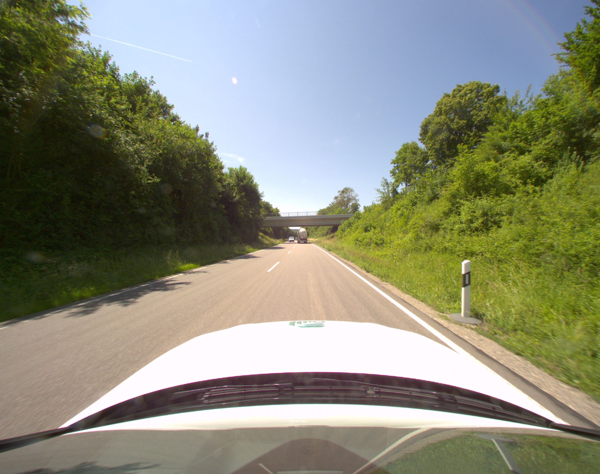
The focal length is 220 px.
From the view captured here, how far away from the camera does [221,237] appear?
29459mm

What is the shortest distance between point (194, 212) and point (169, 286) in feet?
54.3

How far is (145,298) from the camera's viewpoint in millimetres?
6021

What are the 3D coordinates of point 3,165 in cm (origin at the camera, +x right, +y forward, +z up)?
(-1031, 768, 238)

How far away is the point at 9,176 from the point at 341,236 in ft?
136

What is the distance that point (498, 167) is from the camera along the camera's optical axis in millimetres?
14117

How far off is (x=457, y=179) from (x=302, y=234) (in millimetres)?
43212

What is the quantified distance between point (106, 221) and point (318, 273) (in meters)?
11.5

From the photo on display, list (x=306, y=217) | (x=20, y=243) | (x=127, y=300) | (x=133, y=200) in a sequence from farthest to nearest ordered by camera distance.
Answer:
(x=306, y=217) > (x=133, y=200) > (x=20, y=243) > (x=127, y=300)

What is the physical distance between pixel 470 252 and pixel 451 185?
18.1ft

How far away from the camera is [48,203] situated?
32.0 feet

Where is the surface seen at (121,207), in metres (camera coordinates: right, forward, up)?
(-10.29, 12.63, 1.57)

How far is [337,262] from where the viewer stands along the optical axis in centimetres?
1338

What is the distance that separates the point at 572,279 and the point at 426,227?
9.80 metres

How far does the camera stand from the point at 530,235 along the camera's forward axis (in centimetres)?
773

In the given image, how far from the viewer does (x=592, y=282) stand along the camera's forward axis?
528 cm

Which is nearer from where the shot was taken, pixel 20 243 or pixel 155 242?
pixel 20 243

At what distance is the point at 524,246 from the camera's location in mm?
7609

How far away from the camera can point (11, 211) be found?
8244 mm

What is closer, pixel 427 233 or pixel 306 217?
pixel 427 233

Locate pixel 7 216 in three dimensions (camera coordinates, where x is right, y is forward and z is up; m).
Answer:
(-11.34, 8.58, 0.73)

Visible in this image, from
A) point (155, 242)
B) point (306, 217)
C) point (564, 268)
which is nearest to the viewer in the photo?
point (564, 268)
